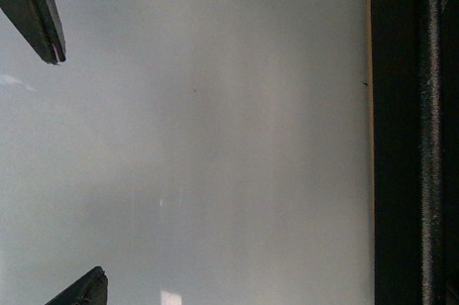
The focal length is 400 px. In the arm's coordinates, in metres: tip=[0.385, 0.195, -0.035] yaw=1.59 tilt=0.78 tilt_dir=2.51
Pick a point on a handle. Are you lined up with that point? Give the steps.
Handle: pixel (430, 204)
Spot straight below the gripper: (129, 251)
Gap right in the picture ≈ 0.005 m
Gap up in the picture ≈ 0.019 m
Picture right, in the arm's axes = (cos(yaw), sin(yaw)) = (cos(1.59), sin(1.59)) = (-0.019, 1.000)
Picture up, in the arm's axes = (-sin(yaw), cos(yaw)) = (-1.000, -0.019)
Move = gap right × picture right + gap up × picture up = 0.005 × (-0.019, 1.000) + 0.019 × (-1.000, -0.019) = (-0.019, 0.005) m
Target = tip + move = (0.385, 0.195) + (-0.019, 0.005) = (0.366, 0.200) m
Distance to move = √((-0.019)² + 0.005²) = 0.01965 m
Lined up (within 0.02 m)? 0.01965 < 0.02, so yes
